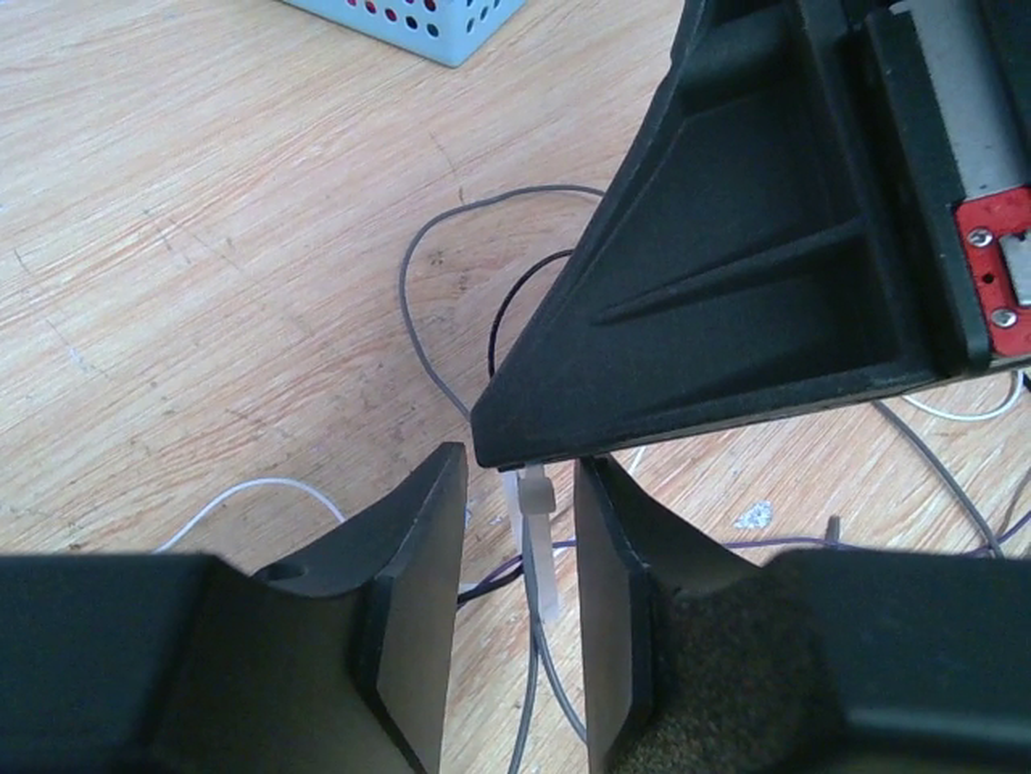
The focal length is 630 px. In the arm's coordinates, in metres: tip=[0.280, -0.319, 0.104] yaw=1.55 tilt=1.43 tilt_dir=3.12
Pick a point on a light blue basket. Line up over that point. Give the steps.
Light blue basket: pixel (442, 31)
Where the gripper would land: (490, 464)
Offset right in the picture ≈ -0.035 m
Offset up in the picture ≈ 0.298 m
Picture right, in the arm's axes = (cos(yaw), sin(yaw)) = (cos(1.55), sin(1.55)) = (0.021, 1.000)
Picture up, in the arm's axes = (-sin(yaw), cos(yaw)) = (-1.000, 0.021)
Move = offset right · picture right + offset up · picture up = -0.035 · (0.021, 1.000) + 0.298 · (-1.000, 0.021) = (-0.299, -0.029) m
Goal = tip + move = (0.280, -0.319) + (-0.299, -0.029) = (-0.019, -0.348) m
Length of the move = √((-0.299)² + (-0.029)²) = 0.300 m
Already lined up (within 0.02 m)? 0.300 ≥ 0.02, so no
